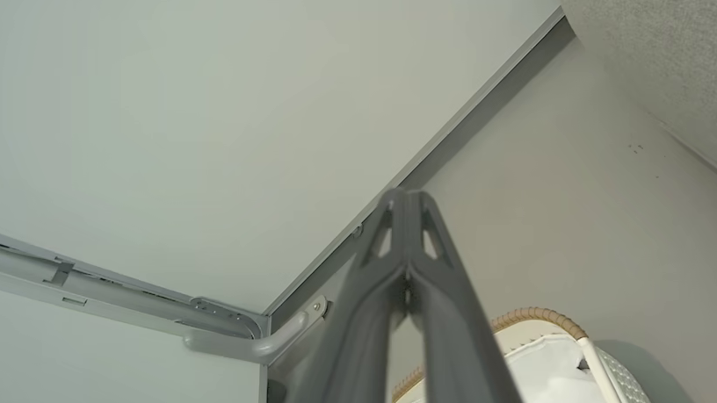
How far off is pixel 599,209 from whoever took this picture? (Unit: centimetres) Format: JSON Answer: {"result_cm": 53.5}
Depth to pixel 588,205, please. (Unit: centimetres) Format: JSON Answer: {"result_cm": 55.3}
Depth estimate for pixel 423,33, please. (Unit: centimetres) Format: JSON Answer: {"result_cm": 63.9}
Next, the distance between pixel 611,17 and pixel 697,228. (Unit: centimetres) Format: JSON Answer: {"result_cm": 28.5}
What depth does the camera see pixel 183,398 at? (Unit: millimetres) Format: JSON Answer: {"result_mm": 777}
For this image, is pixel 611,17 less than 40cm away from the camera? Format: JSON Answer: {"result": true}
